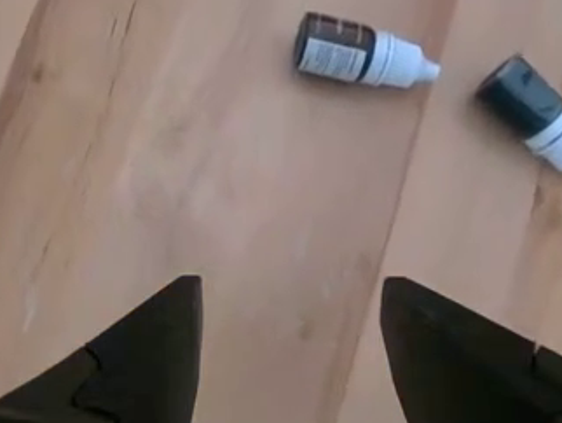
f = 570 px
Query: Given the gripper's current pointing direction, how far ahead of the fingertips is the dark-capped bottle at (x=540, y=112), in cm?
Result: Close to 9.3 cm.
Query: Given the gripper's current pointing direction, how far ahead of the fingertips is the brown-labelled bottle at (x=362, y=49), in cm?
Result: Close to 9.7 cm.
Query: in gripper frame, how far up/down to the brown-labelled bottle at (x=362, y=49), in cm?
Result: Go 4.1 cm up.
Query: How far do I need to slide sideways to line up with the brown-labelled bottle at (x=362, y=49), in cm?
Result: I'd say 2.9 cm right.
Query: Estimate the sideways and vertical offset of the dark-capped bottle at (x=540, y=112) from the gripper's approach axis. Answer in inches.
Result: The gripper should go 3.5 in right and 0.8 in up.
